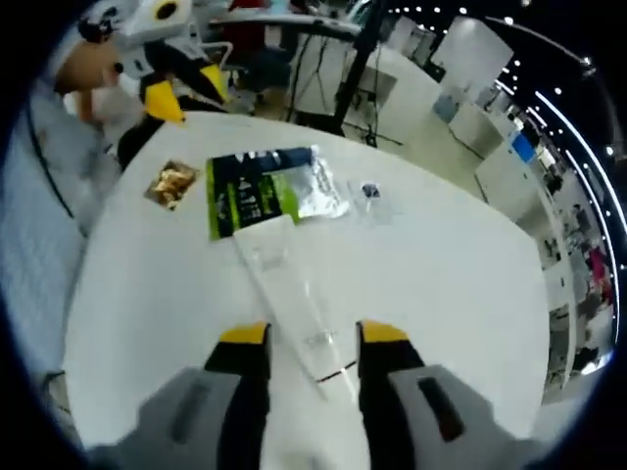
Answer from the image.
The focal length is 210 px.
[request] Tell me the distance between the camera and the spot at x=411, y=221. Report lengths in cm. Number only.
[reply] 27
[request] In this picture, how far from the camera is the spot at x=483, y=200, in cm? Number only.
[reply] 184
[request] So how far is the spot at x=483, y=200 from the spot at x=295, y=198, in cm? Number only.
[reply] 264
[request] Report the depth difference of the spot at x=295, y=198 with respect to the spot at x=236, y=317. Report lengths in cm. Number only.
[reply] 7
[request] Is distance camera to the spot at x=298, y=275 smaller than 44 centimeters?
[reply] Yes
